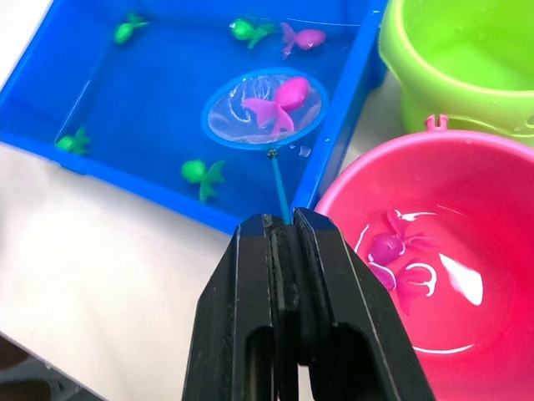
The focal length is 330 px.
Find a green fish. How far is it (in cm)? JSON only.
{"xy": [244, 29], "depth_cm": 26.5}
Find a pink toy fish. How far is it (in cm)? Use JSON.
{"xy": [306, 39], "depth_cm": 24.7}
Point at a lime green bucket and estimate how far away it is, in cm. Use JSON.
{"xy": [459, 56], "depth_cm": 22.4}
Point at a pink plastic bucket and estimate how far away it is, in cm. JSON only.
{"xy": [456, 187], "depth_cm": 16.7}
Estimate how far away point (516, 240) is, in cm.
16.2
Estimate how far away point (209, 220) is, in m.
0.183
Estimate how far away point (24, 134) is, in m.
0.288
